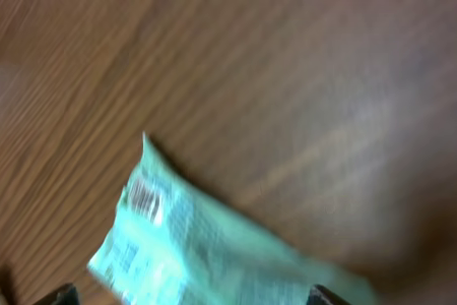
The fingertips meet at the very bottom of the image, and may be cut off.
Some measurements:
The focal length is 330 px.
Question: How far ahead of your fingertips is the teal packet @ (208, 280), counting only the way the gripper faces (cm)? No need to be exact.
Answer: Something like 5 cm.

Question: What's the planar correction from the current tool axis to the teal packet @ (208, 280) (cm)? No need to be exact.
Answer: It's 1 cm to the right and 3 cm down.

